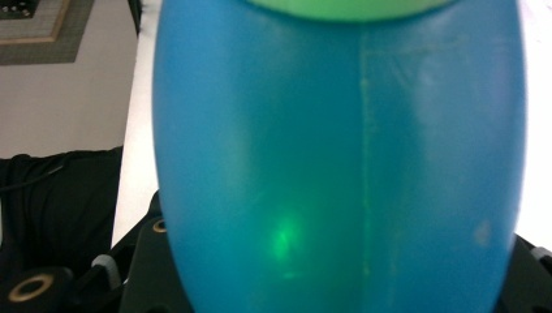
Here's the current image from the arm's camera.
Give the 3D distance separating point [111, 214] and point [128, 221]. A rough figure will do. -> about 5 inches
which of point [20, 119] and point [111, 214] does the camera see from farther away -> point [20, 119]
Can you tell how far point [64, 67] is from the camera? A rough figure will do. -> about 40 inches
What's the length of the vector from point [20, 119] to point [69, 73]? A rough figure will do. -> about 9 inches
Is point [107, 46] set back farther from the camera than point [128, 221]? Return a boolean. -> true
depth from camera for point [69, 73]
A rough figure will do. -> about 40 inches
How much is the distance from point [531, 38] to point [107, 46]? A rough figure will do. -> about 48 inches
